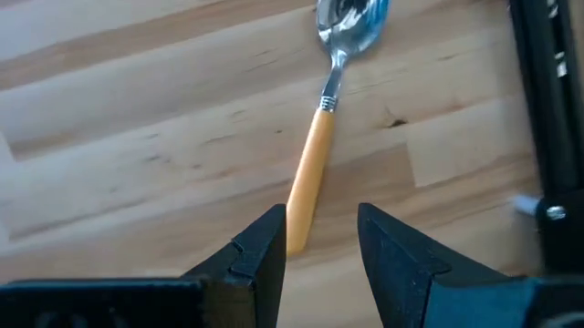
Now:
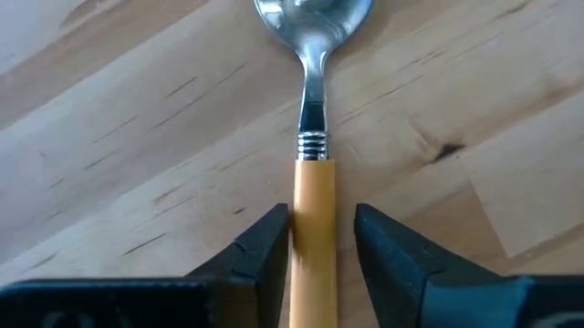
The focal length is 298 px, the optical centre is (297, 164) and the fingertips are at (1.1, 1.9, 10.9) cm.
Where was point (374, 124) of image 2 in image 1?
[362, 100]
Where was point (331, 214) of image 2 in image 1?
[327, 145]
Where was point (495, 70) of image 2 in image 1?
[429, 86]
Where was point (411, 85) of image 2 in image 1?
[386, 84]
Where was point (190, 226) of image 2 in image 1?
[246, 134]
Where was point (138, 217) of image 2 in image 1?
[216, 122]
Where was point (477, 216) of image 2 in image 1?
[405, 162]
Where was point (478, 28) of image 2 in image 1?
[426, 63]
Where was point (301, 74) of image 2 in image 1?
[330, 64]
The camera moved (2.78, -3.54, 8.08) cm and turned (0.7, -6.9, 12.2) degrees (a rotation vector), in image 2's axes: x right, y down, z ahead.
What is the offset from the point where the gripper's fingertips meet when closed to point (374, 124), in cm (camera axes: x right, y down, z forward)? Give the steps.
In image 1: (362, 100)
Lens distortion: small
Corrected for the turn = (362, 100) rotated by (-0.7, 6.9, -12.2) degrees = (385, 85)
Disparity in y = 85 − 124 = -39 px
Pixels from centre = 85 − 164 = -79 px
Depth = (focal length × move down − pixels from centre × move ahead) ÷ disparity = (298 × (-3.54) − (-79) × 8.08) ÷ (-39) = (-1054.92 − (-638.32)) ÷ (-39) = -416.6 ÷ (-39) = 10.7 cm
Right of the camera = (x − centre x) × depth ÷ focal length = (374 − 297) × 10.7 ÷ 298 = 2.8 cm
Down from the camera = (y − centre y) × depth ÷ focal length = (124 − 164) × 10.7 ÷ 298 = -1.4 cm
From the fingertips = (right, down, depth) − fingertips = (2.8, -1.4, 10.7) − (1.1, 1.9, 10.9) = (1.7, -3.3, -0.2) cm
Between the fingers? no
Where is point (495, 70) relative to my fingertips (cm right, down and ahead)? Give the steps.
In image 1: (429, 86)
Lens distortion: small
Corrected for the turn = (429, 86) rotated by (-0.7, 6.9, -12.2) degrees = (453, 54)
Disparity in x = 453 − 495 = -42 px
Pixels from centre = 453 − 297 = 156 px
Depth = (focal length × move right − pixels from centre × move ahead) ÷ disparity = (298 × 2.78 − 156 × 8.08) ÷ (-42) = (828.44 − 1260.48) ÷ (-42) = -432.04 ÷ (-42) = 10.3 cm
Right of the camera = (x − centre x) × depth ÷ focal length = (495 − 297) × 10.3 ÷ 298 = 6.8 cm
Down from the camera = (y − centre y) × depth ÷ focal length = (70 − 164) × 10.3 ÷ 298 = -3.2 cm
From the fingertips = (right, down, depth) − fingertips = (6.8, -3.2, 10.3) − (1.1, 1.9, 10.9) = (5.7, -5.1, -0.6) cm
Between the fingers? no
